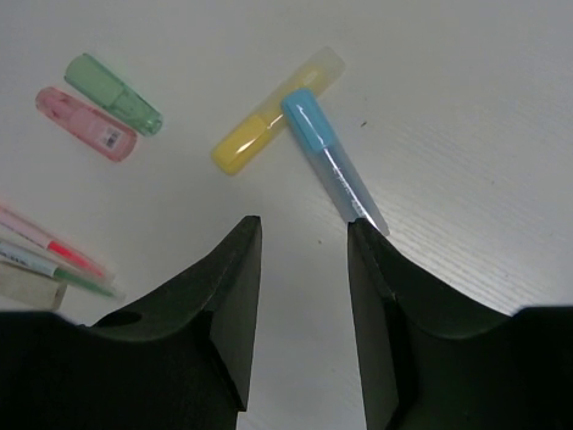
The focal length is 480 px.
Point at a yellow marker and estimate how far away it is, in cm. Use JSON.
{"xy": [318, 73], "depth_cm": 35.6}
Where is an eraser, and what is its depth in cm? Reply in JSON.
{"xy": [31, 288], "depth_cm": 33.7}
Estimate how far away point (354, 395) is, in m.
0.316
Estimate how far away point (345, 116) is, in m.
0.350
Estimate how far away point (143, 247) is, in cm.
34.3
